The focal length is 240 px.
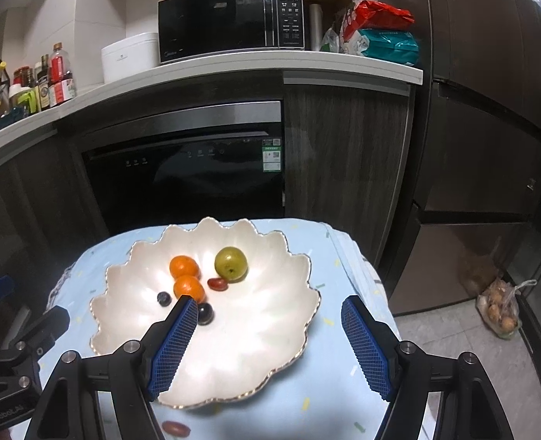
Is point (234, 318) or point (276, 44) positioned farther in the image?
point (276, 44)

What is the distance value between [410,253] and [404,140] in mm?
305

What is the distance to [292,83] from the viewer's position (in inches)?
18.43

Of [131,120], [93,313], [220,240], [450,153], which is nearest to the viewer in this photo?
[93,313]

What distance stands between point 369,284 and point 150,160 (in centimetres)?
57.6

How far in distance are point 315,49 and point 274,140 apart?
55.0cm

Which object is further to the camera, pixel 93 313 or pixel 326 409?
pixel 93 313

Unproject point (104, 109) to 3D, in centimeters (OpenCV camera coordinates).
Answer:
(-43.1, -29.6, 46.7)

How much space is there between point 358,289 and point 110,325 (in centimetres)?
34.3

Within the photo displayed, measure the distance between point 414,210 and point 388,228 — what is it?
0.437 feet

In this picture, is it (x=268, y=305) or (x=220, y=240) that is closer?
(x=268, y=305)

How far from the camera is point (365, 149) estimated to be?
1.804ft

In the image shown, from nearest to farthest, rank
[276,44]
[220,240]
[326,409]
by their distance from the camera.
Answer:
[326,409] < [220,240] < [276,44]

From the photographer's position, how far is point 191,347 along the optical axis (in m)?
0.25

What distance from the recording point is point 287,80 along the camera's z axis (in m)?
0.46

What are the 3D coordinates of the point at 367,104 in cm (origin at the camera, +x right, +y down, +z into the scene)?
(22.9, -27.6, 48.6)

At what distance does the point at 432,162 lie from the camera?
46.5cm

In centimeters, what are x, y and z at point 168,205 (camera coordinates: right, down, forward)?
(-28.9, -4.2, 63.8)

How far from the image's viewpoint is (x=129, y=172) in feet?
1.88

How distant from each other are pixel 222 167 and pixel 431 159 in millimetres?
518

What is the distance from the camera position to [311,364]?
0.769 ft

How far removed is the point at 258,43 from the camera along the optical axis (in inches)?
21.93

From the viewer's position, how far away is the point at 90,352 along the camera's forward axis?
0.23 meters
